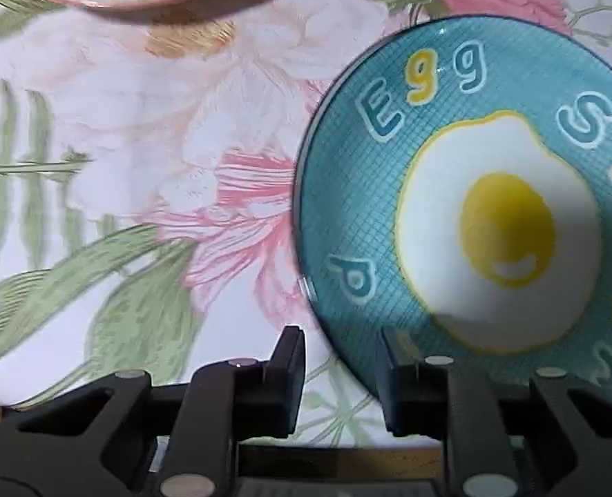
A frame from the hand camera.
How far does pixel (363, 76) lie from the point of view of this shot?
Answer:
8.3 in
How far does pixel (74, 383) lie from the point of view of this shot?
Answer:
8.7 in
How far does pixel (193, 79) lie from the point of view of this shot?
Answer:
9.7 in
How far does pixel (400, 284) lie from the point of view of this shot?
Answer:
8.8 in
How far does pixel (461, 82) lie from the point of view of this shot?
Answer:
9.1 in
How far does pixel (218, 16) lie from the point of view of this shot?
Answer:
9.9 in
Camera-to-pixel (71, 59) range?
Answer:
9.5 in
